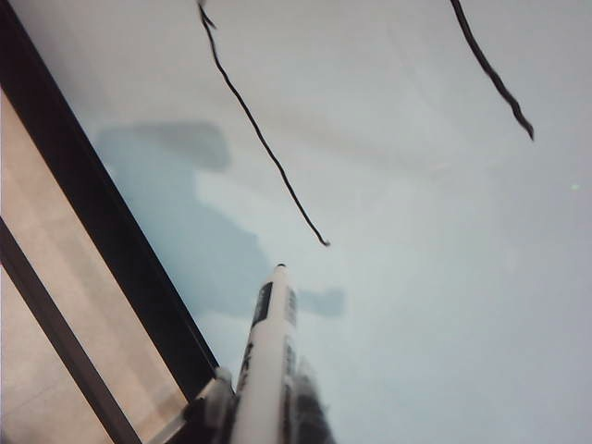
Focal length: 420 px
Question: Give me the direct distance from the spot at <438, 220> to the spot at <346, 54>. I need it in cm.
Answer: about 8.3 centimeters

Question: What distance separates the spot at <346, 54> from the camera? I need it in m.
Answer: about 0.182 meters

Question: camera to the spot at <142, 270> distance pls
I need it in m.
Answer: about 0.341 meters

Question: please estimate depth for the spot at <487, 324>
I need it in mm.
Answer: about 192 millimeters

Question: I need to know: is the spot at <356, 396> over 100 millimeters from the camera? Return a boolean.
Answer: true

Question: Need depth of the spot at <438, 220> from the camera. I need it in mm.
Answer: about 188 millimeters

